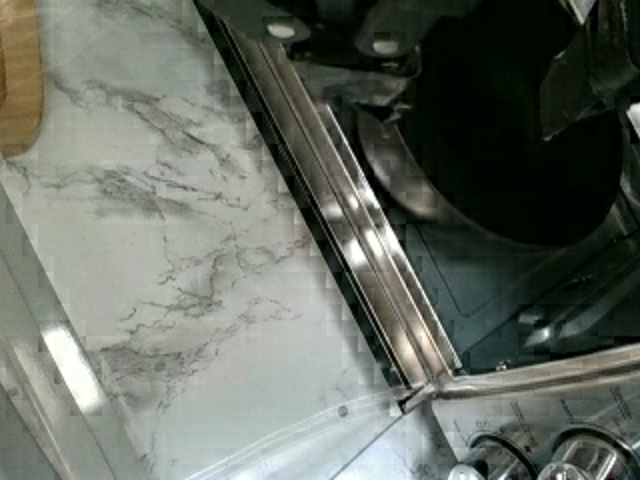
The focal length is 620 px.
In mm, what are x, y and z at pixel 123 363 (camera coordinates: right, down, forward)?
(-92, 58, 297)

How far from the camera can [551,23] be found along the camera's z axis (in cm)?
36.2

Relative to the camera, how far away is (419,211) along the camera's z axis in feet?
1.045

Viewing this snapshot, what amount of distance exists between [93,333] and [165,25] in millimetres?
172

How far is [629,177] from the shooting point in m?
0.437

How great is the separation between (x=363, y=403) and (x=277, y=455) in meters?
0.056

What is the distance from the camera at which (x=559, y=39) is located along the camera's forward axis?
36.4 cm

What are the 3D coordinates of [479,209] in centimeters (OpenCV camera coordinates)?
(9.2, -1.8, 35.1)

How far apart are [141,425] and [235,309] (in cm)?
7.1

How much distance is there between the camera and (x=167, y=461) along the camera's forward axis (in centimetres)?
29.3

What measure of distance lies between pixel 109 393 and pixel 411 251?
170 millimetres

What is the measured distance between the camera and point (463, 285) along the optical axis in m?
0.358

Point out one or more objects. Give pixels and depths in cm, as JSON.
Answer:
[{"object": "bowl", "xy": [515, 129], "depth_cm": 38.1}]

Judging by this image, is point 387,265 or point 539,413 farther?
point 387,265

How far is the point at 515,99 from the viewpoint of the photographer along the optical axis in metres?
0.382

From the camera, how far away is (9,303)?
8.83 inches

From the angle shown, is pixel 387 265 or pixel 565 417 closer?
pixel 565 417

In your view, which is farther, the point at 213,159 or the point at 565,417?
the point at 213,159
